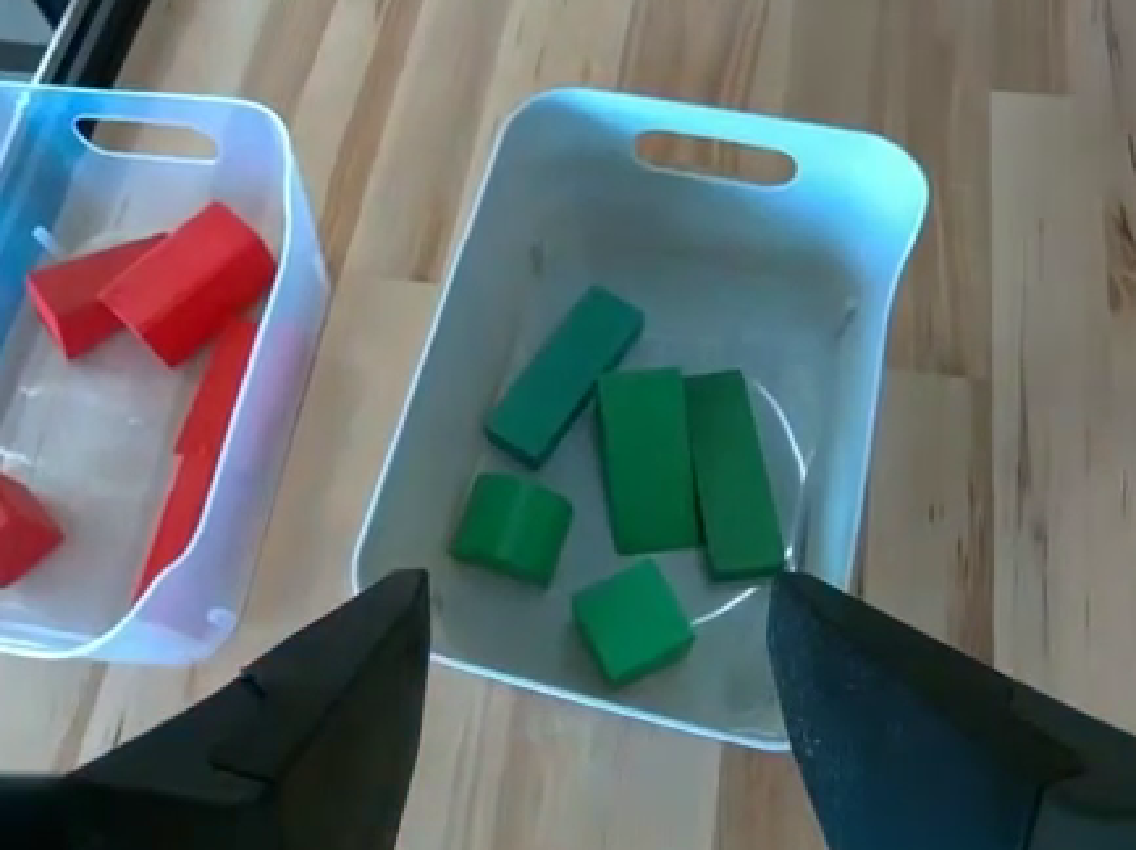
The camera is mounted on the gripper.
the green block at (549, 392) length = 74 mm
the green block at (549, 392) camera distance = 320 mm
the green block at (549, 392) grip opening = 26 mm
